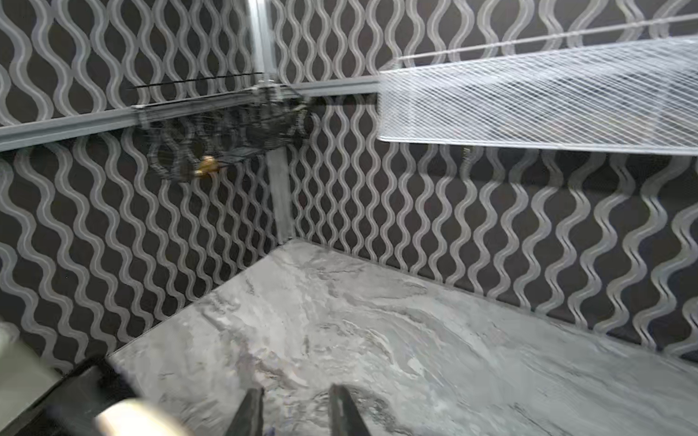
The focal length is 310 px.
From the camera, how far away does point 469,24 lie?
0.575 m

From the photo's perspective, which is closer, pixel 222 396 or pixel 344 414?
pixel 344 414

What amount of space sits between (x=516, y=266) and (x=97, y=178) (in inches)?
31.88

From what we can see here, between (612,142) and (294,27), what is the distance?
636mm

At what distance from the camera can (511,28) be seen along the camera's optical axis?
0.549 m

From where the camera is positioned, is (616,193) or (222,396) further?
(616,193)

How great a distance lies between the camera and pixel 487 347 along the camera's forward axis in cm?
55.6

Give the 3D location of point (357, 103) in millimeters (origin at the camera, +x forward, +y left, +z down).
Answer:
(726, -11, -244)

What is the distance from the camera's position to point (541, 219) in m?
0.616

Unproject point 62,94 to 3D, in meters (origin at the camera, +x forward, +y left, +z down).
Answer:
(0.442, 0.470, -0.193)

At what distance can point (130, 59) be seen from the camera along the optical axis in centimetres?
52.2

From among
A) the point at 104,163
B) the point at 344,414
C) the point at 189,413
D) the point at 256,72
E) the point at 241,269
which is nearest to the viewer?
the point at 344,414

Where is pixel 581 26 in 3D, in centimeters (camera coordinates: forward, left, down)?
(51.1, -32.1, -25.3)

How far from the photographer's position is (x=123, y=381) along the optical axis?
0.183 meters

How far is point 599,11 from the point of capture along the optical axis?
49.7 centimetres

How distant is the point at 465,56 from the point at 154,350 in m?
0.759

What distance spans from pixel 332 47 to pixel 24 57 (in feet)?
1.830

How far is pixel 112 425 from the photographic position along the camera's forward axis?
11.6cm

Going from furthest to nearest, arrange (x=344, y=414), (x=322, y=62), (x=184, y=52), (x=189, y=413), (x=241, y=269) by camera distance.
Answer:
(x=241, y=269) → (x=322, y=62) → (x=184, y=52) → (x=189, y=413) → (x=344, y=414)

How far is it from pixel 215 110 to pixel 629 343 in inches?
34.72

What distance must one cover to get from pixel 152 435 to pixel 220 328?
520 millimetres

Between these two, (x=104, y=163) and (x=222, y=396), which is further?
(x=104, y=163)

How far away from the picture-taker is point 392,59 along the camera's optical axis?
0.652 meters
